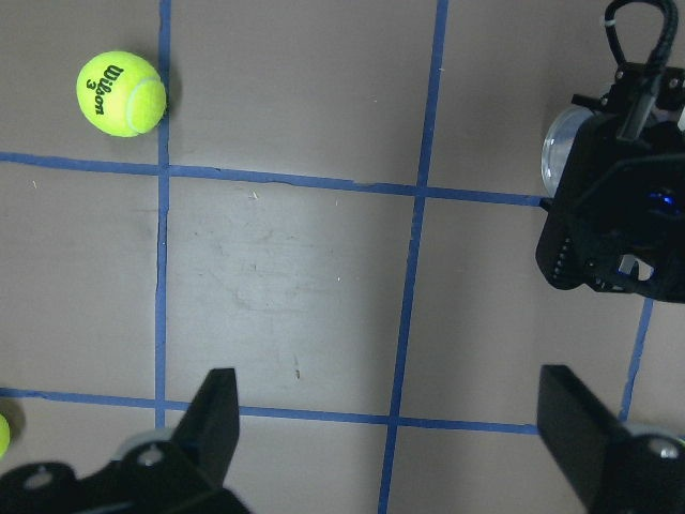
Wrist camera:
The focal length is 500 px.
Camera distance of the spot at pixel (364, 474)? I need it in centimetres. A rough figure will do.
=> 53
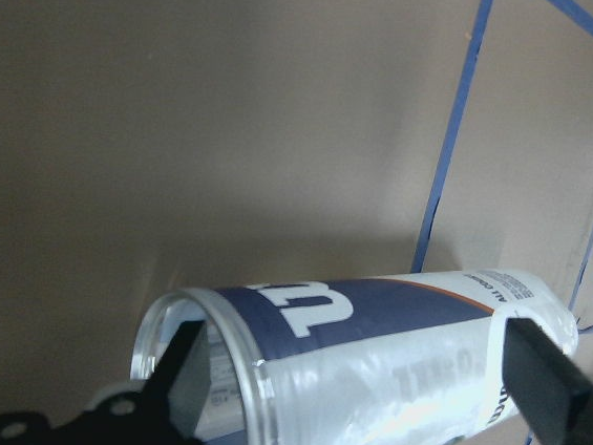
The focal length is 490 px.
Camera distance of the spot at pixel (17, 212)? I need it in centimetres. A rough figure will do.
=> 14
